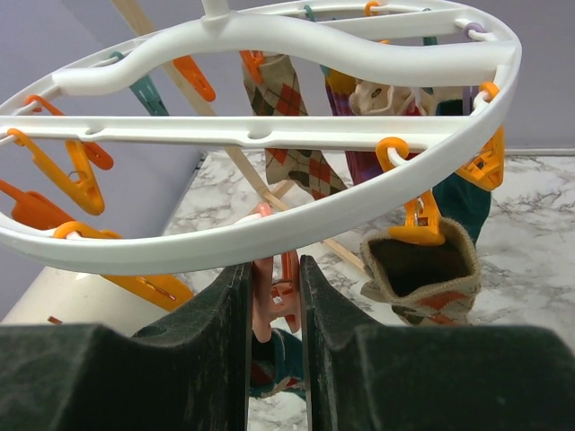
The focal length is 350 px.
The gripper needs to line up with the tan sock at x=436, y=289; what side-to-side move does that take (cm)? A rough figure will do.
8 cm right
